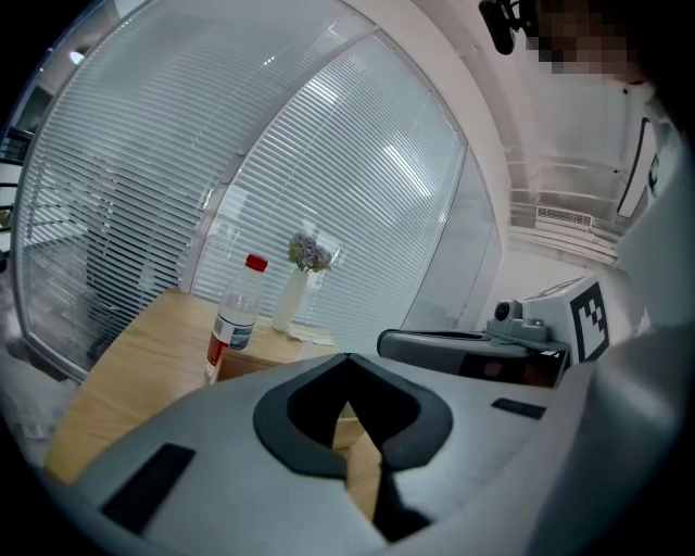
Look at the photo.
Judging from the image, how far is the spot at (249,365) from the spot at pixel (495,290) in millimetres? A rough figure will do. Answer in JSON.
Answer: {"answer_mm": 3154}
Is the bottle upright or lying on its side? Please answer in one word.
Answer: Upright
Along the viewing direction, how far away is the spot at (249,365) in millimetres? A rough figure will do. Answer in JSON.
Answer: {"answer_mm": 215}
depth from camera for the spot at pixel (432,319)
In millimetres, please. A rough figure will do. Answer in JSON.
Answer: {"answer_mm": 1193}
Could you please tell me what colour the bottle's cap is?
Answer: The bottle's cap is red.
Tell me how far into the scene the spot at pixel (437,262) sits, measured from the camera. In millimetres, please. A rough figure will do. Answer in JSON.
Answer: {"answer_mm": 997}
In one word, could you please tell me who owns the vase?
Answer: Unknown
